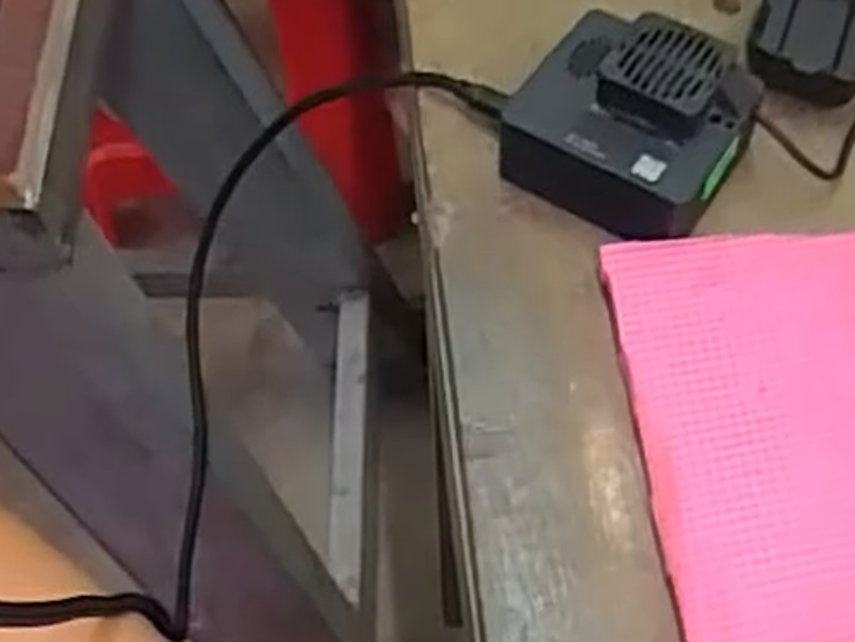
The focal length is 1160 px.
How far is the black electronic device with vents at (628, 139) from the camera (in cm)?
43.0
